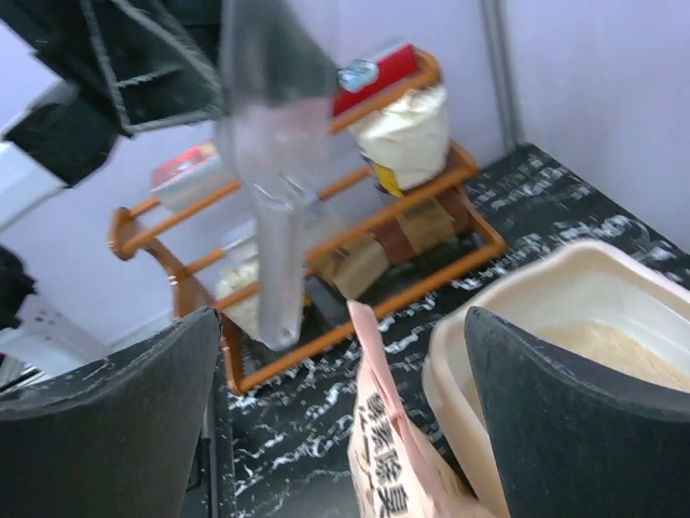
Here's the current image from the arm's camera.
Left or right of the gripper: the bag located at <403, 479>?
right
Left or right of the gripper: the translucent scoop located at <278, 75>?
left
What is the projected distance from the fingertips to the translucent scoop located at <278, 75> along the approach direction? No need to be exact. Say it as you would aloud.
eighty-seven millimetres
What is the depth value of the bag located at <403, 479>? No need to be exact. Say it as you would aloud.
three hundred twenty-three millimetres
